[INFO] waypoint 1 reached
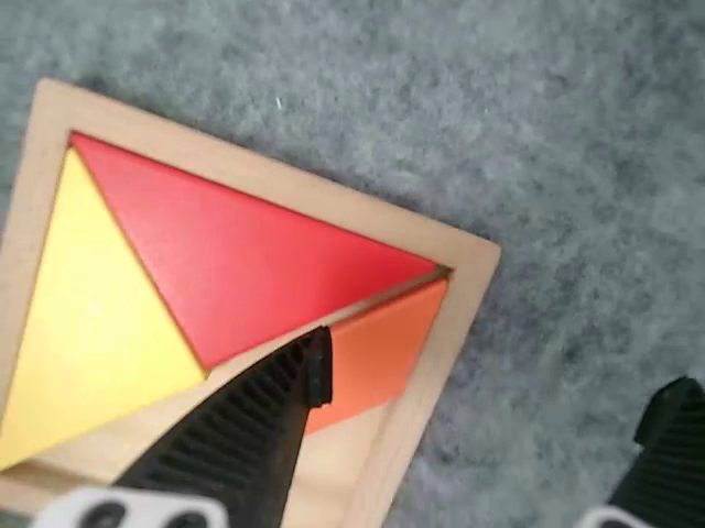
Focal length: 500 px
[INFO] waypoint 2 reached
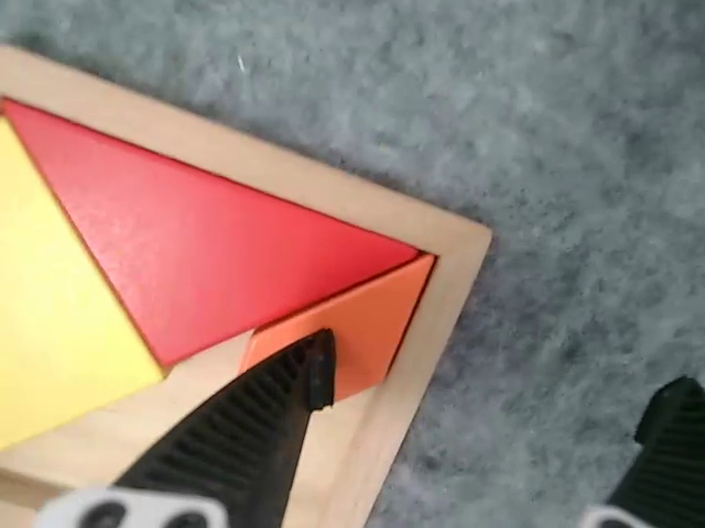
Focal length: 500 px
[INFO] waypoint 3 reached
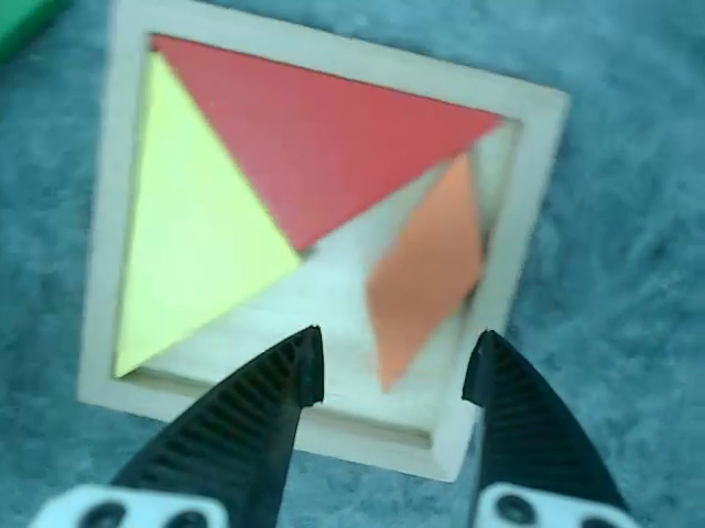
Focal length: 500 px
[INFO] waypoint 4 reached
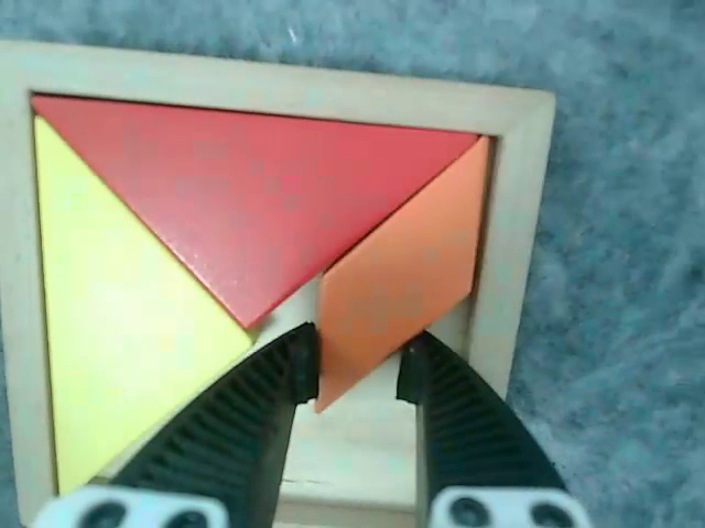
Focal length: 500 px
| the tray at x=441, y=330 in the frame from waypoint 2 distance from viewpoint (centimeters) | 12.5 |
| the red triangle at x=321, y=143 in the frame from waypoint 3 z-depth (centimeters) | 13.9 |
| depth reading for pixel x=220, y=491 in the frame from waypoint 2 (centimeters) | 7.8 |
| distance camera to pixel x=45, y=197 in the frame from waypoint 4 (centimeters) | 11.3 |
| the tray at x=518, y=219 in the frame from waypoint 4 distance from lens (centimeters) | 11.4 |
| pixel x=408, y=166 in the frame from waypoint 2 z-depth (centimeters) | 12.0 |
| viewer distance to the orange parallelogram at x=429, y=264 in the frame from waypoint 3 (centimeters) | 14.9 |
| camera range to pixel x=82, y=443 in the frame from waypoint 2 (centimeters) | 13.7 |
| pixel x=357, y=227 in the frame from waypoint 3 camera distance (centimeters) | 14.8 |
